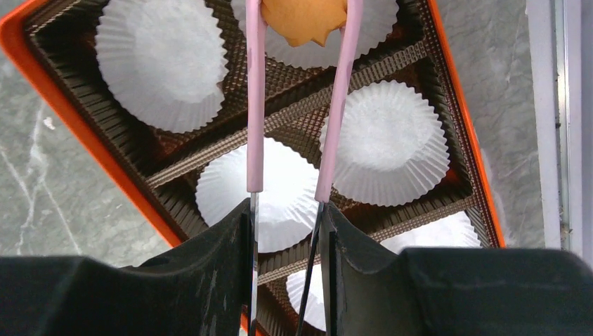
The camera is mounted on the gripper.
the orange cookie at pixel column 303, row 17–the spot at pixel column 463, row 29 distance:
13 cm
true distance the spot at pixel column 322, row 203 to the spot at pixel column 487, row 24:
17 cm
estimated depth of the spot at pixel column 487, row 24:
19 cm
depth to the spot at pixel column 378, row 147:
22 cm
camera depth of the orange cookie at pixel column 303, row 17:
13 cm
